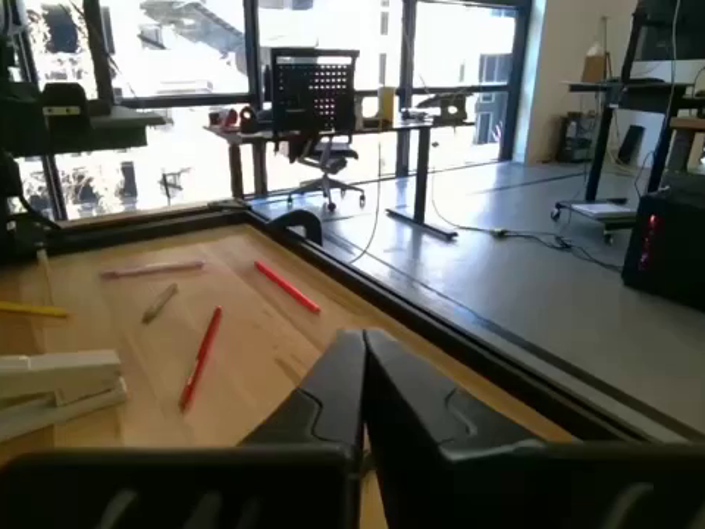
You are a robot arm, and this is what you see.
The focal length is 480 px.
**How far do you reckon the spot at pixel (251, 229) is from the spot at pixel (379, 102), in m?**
2.43 m

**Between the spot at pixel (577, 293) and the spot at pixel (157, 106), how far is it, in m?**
3.05 m

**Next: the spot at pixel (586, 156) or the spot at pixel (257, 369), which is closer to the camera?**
the spot at pixel (257, 369)

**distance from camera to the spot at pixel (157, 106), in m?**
3.43 m

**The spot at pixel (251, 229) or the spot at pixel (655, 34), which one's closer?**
the spot at pixel (251, 229)

